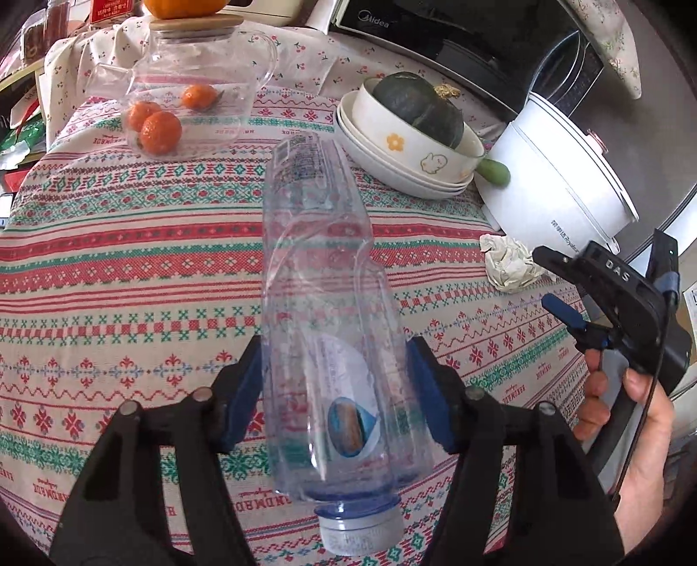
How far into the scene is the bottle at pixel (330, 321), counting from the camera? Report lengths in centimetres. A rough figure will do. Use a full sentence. The bottle at pixel (330, 321) has a depth from the camera of 10 centimetres.
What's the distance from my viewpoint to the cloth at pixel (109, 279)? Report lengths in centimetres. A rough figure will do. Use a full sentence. In this image, the depth of the cloth at pixel (109, 279) is roughly 13 centimetres.
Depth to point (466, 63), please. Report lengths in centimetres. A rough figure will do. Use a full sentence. The camera sees point (466, 63) at a depth of 26 centimetres.
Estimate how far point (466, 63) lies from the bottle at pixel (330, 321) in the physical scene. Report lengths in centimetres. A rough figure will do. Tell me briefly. Straight-line distance, the bottle at pixel (330, 321) to point (466, 63): 40 centimetres.
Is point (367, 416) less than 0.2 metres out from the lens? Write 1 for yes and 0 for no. 1
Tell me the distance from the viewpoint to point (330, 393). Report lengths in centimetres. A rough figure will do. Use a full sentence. Point (330, 393) has a depth from the camera of 9 centimetres.
